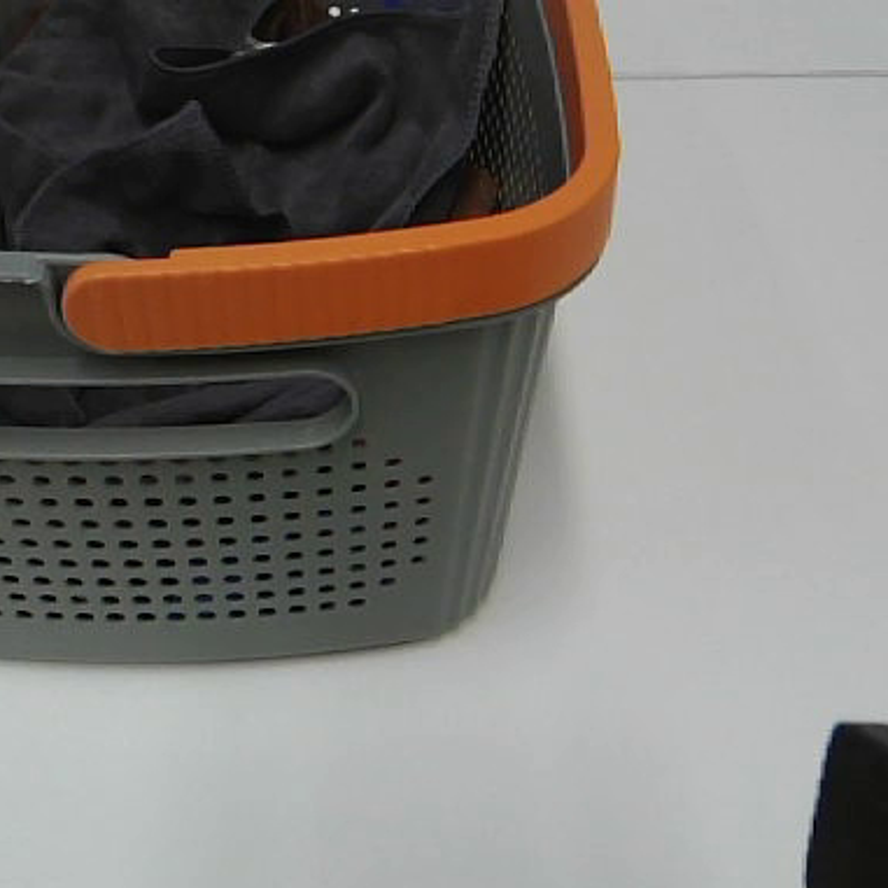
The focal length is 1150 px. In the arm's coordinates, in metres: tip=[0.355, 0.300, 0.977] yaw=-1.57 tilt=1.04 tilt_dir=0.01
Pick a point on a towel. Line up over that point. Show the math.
Towel: at (206, 129)
Going straight down, the gripper lands: below the picture
Gap right in the picture ≈ -0.059 m
Gap up in the picture ≈ 0.341 m
Picture right, in the arm's axes = (cos(yaw), sin(yaw)) = (cos(-1.57), sin(-1.57)) = (0.001, -1.000)
Picture up, in the arm's axes = (-sin(yaw), cos(yaw)) = (1.000, 0.001)
Move = gap right × picture right + gap up × picture up = -0.059 × (0.001, -1.000) + 0.341 × (1.000, 0.001) = (0.341, 0.059) m
New position = tip + move = (0.355, 0.300) + (0.341, 0.059) = (0.696, 0.359) m
Distance to move = √(0.341² + 0.059²) = 0.346 m
Already lined up (within 0.02 m)? 0.346 ≥ 0.02, so no
